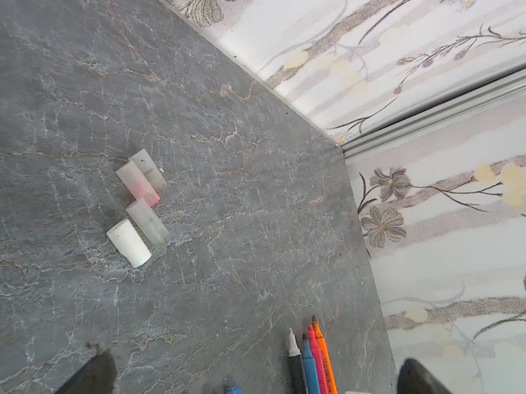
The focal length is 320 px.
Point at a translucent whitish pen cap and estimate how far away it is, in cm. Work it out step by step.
Pixel: (123, 236)
Edge pixels: (115, 224), (143, 263)
Size in the image = sqrt((143 - 115)**2 + (263 - 224)**2) = 48 px
True size ~ 3.2 cm
Distance from the camera = focal length * true size / size in the image = 320 * 3.2 / 48 = 21.3 cm
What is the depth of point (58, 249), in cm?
19.5
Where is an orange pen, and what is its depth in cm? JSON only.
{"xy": [320, 339], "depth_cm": 40.6}
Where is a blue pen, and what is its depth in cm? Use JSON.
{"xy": [310, 373], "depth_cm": 36.3}
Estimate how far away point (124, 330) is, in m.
0.213
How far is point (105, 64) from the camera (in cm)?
26.6
